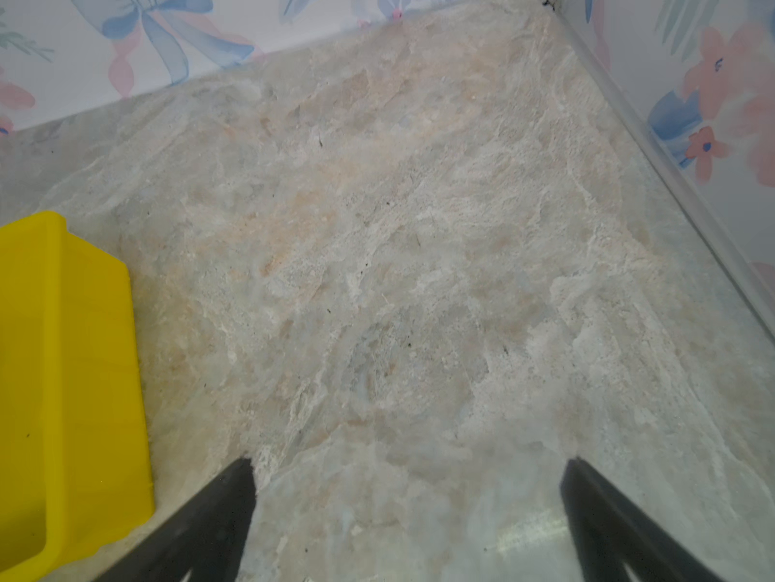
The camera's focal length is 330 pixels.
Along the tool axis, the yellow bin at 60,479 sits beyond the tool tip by 6.3 centimetres.
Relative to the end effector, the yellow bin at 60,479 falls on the left.
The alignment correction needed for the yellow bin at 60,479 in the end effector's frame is 20.4 centimetres to the left and 9.1 centimetres down.
